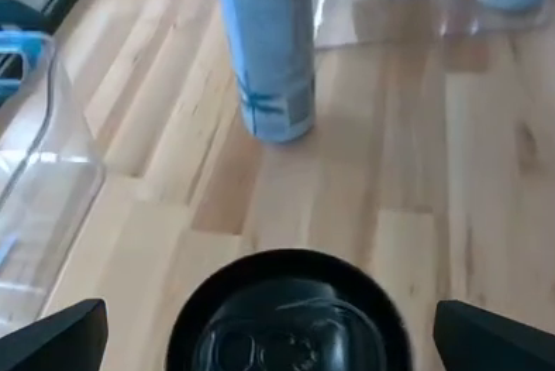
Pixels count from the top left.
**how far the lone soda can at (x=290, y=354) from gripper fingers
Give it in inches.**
0.4

